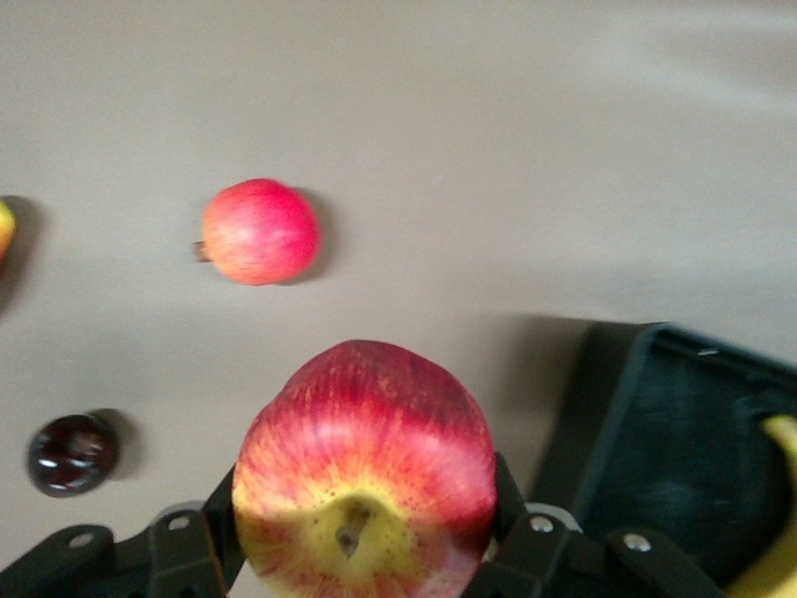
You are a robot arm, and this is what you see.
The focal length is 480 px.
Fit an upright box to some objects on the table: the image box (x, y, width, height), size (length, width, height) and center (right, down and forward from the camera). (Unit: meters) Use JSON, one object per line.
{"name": "dark red cherry", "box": [27, 414, 93, 83], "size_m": [0.056, 0.052, 0.049], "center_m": [-0.242, 0.115, 0.371]}

